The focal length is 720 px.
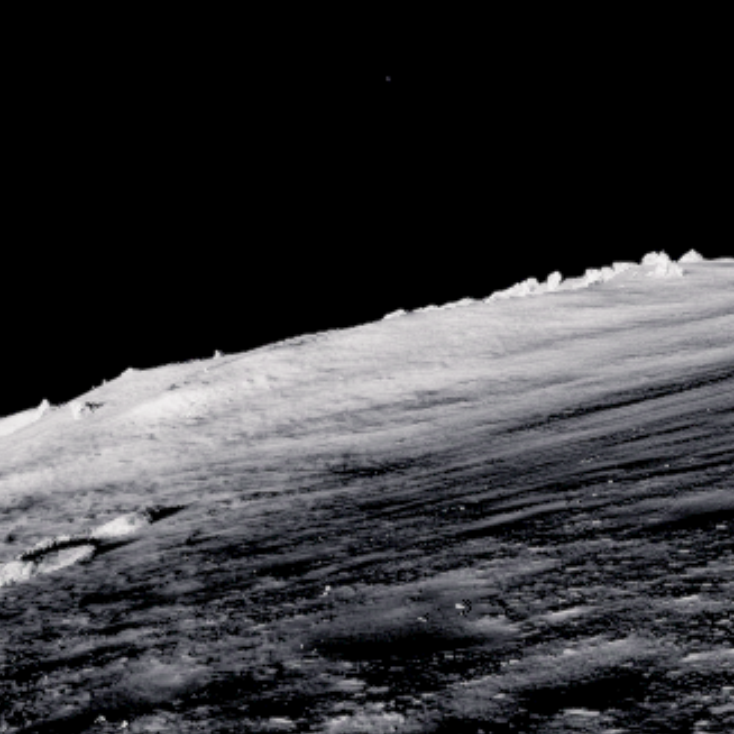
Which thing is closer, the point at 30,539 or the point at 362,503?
the point at 362,503

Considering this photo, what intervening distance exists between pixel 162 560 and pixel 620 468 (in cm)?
859

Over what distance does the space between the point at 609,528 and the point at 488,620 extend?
1898 millimetres

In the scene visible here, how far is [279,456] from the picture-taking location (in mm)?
38573

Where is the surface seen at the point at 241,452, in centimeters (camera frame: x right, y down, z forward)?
(-814, 552, 4535)

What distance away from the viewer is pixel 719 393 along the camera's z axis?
1763 cm

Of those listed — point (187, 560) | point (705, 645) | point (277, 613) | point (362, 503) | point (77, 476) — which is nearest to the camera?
point (705, 645)

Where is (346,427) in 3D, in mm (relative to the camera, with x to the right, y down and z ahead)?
(-1430, 3928, 45684)

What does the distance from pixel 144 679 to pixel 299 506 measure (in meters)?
13.6

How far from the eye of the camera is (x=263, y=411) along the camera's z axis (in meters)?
60.3

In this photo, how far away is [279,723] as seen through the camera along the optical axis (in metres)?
3.13

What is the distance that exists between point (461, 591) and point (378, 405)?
47162mm

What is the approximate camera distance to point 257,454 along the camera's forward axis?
42419 mm

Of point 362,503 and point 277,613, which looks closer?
point 277,613

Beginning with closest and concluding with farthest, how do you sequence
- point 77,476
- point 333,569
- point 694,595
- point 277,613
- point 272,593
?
point 694,595 < point 277,613 < point 272,593 < point 333,569 < point 77,476

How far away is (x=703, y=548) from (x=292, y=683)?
2419 millimetres

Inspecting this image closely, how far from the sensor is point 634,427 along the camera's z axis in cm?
1429

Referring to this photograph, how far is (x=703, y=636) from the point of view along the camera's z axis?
2.96 meters

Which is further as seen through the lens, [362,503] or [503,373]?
[503,373]

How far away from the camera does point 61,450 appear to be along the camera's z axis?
6738cm

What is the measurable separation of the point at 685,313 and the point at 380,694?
67564 mm

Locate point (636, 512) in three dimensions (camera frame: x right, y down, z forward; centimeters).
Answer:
(206, 114, 575)

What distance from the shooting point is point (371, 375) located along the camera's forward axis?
2522 inches
